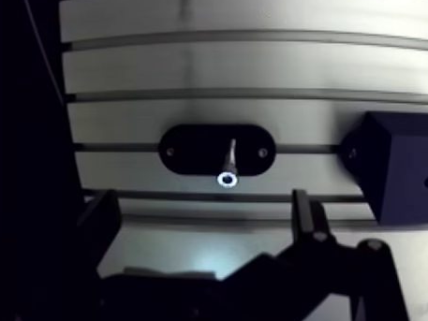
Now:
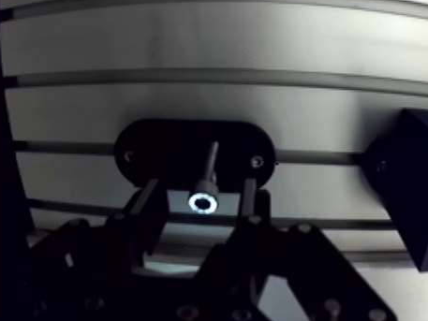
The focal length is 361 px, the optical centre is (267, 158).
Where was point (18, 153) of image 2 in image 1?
[77, 153]
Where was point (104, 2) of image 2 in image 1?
[148, 40]
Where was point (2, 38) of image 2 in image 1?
[65, 65]
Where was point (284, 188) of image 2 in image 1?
[283, 172]
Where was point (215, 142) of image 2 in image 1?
[233, 139]
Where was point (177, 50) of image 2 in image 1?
[204, 75]
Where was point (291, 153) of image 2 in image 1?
[287, 146]
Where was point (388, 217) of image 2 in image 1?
[360, 192]
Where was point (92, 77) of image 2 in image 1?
[139, 94]
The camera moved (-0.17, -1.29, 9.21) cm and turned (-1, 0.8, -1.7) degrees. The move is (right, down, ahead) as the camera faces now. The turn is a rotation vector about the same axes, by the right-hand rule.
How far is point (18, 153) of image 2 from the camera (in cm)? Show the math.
Same point in image 1: (77, 153)
Lens distortion: too large to triangulate
Estimated depth ≈ 23.0 cm
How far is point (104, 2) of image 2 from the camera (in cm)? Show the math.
Same point in image 1: (148, 40)
Lens distortion: too large to triangulate
Estimated depth ≈ 19.6 cm
